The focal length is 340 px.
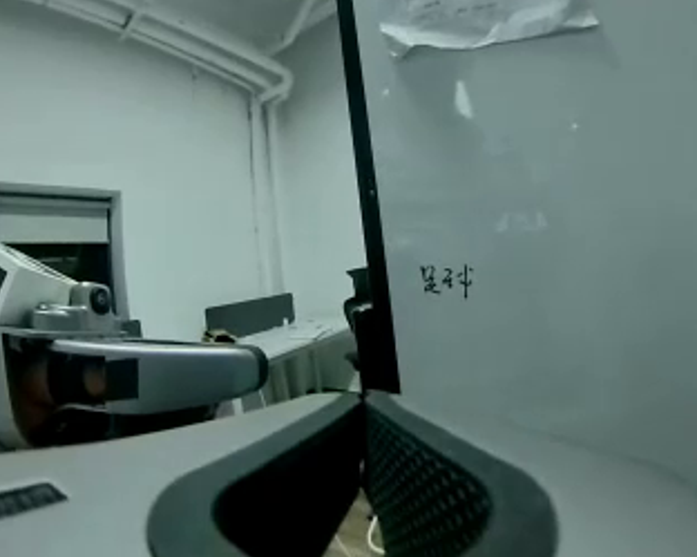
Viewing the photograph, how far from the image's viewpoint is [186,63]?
2192 millimetres

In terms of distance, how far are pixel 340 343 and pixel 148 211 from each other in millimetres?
1778

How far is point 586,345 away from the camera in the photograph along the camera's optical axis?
24.7 cm

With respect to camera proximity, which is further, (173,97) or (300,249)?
(300,249)

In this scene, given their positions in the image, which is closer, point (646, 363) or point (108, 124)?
point (646, 363)

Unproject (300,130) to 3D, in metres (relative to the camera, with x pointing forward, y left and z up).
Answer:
(2.748, 0.434, 1.279)

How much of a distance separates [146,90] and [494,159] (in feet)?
8.54

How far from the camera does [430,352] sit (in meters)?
0.32

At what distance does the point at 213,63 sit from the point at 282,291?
1947mm

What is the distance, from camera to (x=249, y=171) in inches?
107.26

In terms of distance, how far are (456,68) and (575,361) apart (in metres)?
0.29

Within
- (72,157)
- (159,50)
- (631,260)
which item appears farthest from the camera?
(159,50)

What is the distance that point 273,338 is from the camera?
7.604 feet

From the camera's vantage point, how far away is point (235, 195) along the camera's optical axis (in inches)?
102.88

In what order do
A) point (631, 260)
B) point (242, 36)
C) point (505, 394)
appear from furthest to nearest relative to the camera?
1. point (242, 36)
2. point (505, 394)
3. point (631, 260)

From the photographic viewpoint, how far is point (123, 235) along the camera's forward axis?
1902 mm

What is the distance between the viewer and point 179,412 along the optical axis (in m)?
0.17

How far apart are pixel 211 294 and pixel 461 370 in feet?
7.74

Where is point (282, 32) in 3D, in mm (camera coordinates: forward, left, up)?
(2396, 596, 2073)

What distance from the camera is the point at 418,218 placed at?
30.9 cm

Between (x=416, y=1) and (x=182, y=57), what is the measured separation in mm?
2547

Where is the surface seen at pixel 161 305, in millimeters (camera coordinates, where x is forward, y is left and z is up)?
(2079, 1214, -197)

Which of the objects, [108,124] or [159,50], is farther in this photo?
[159,50]
